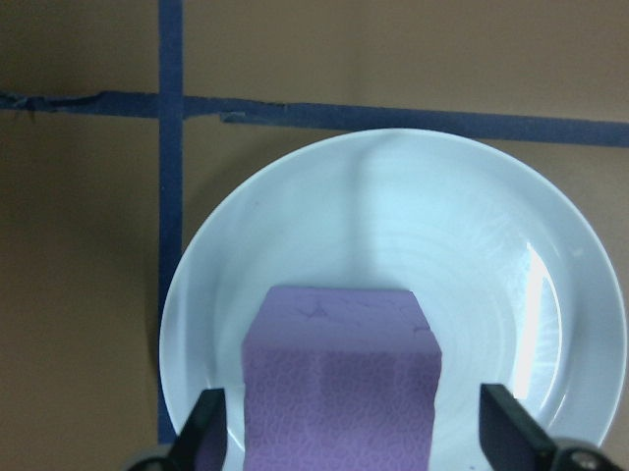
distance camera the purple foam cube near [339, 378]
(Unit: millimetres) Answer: The z-distance from the camera to the purple foam cube near [339, 378] is 145 mm.
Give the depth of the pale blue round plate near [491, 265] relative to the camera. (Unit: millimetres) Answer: Relative to the camera, the pale blue round plate near [491, 265] sits at a depth of 193 mm.
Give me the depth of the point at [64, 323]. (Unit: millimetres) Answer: The point at [64, 323] appears at a camera distance of 203 mm.
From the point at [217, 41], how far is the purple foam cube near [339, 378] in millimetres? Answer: The distance separating the point at [217, 41] and the purple foam cube near [339, 378] is roughly 140 mm.
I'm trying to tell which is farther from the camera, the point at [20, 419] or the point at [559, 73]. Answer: Of the point at [20, 419] and the point at [559, 73], the more distant from the viewpoint is the point at [20, 419].
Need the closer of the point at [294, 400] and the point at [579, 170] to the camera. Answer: Of the point at [294, 400] and the point at [579, 170], nearest the camera position is the point at [294, 400].
